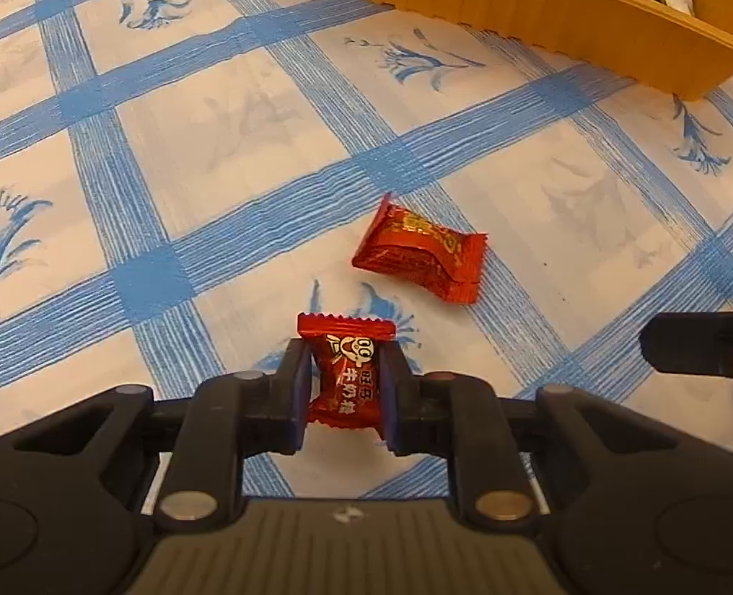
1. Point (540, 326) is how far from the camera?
~198 mm
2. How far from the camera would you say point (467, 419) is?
~88 mm
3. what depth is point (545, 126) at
~244 mm
